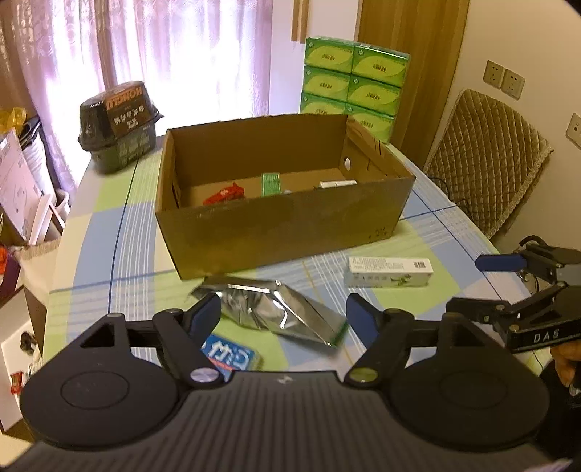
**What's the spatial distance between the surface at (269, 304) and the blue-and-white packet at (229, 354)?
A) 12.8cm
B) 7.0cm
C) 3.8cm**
B

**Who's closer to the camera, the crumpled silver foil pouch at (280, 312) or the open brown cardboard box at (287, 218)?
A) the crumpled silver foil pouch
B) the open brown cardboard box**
A

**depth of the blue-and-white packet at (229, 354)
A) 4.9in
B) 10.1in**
B

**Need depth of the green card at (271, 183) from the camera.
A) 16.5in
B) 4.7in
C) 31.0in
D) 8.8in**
A

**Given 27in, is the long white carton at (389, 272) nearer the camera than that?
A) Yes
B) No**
A

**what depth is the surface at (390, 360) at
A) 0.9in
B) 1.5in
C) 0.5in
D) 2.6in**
D

